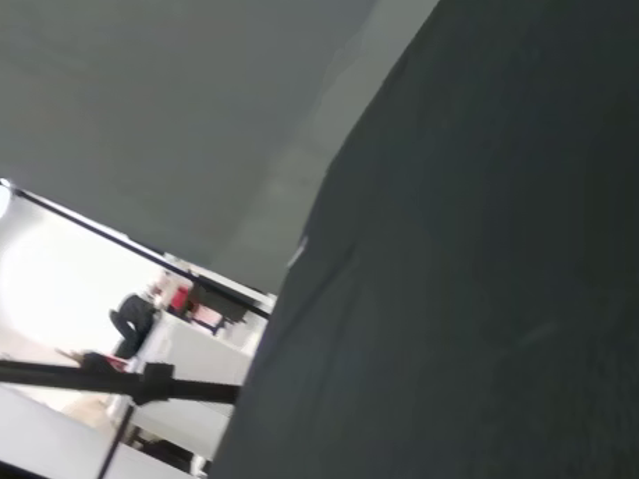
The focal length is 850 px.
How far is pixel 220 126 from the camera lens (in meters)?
2.039

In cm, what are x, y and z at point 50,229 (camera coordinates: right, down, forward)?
(-249.5, -9.7, 781.4)

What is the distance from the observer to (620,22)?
34.5 cm

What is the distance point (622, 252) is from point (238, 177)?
195.0 cm

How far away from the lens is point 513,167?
37.8 cm

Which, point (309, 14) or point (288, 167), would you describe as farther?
point (288, 167)

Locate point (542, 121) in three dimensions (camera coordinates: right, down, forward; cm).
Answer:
(9.5, -5.1, 37.2)

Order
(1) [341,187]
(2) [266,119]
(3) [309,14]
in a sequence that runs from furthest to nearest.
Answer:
(2) [266,119]
(3) [309,14]
(1) [341,187]

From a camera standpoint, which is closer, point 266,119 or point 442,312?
point 442,312

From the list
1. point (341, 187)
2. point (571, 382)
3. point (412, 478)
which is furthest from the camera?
point (341, 187)

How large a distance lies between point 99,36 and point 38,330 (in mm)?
5976

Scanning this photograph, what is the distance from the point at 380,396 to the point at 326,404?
88 millimetres

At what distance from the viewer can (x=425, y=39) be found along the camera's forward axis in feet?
2.609

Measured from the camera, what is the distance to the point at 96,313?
7.526 metres

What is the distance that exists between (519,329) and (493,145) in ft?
0.512

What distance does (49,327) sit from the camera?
739.1 centimetres

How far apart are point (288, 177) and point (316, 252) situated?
4.602ft

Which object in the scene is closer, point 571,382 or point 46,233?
point 571,382

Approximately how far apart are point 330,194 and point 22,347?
22.842 ft

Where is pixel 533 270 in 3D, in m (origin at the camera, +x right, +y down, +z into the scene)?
(0.075, 0.011, 0.302)

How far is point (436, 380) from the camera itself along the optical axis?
1.099ft

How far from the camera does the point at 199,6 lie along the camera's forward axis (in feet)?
5.864

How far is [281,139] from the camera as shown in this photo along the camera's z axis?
81.15 inches
